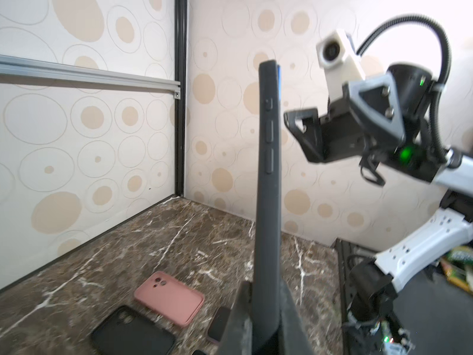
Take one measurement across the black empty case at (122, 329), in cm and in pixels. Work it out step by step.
True size: about 13.3 cm
Endpoints: (93, 329), (165, 329)
Apparent size = 165 - 93 = 72 px
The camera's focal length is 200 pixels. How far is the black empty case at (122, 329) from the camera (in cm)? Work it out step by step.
Distance from the camera = focal length * true size / apparent size = 200 * 13.3 / 72 = 36.9 cm
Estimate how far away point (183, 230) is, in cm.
68.2
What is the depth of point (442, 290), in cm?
61.2
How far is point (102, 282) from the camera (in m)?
0.471
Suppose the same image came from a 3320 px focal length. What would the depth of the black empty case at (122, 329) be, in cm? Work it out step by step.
Distance from the camera = focal length * true size / apparent size = 3320 * 13.3 / 72 = 613.3 cm
